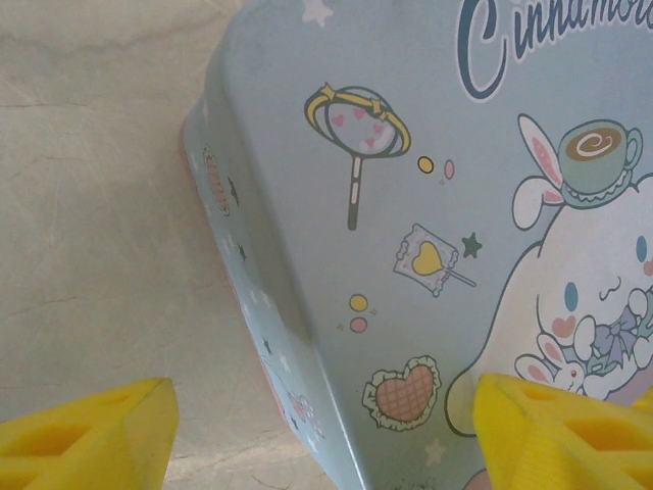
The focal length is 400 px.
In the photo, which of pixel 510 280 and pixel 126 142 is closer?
pixel 510 280

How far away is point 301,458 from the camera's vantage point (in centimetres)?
15.6

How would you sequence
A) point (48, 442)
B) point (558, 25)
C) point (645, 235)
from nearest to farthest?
point (48, 442) → point (558, 25) → point (645, 235)

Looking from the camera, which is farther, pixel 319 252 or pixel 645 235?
pixel 645 235

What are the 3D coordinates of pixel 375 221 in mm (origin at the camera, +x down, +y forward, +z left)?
(-5, 78, -11)

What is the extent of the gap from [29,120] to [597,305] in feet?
0.55

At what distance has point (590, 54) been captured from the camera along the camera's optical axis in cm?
9.9

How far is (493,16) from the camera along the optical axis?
0.09m

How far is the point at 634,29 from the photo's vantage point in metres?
0.10

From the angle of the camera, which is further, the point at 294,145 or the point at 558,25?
the point at 558,25

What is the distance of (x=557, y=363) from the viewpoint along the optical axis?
10.4 centimetres

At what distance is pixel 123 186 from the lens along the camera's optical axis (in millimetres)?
123

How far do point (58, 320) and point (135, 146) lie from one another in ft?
0.19

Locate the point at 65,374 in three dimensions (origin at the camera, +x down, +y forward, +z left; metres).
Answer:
(0.039, 0.120, 0.077)

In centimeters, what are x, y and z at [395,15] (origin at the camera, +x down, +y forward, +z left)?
(-4.3, 7.5, -1.4)

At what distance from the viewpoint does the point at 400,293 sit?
0.08 metres

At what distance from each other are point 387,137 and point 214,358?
0.10 meters

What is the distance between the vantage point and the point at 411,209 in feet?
0.27

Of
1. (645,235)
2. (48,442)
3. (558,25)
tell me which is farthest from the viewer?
(645,235)

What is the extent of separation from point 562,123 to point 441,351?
6.3 cm

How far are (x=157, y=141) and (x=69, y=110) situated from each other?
25 mm

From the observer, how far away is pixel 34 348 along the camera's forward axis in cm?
11.6

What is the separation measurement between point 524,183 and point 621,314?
56mm
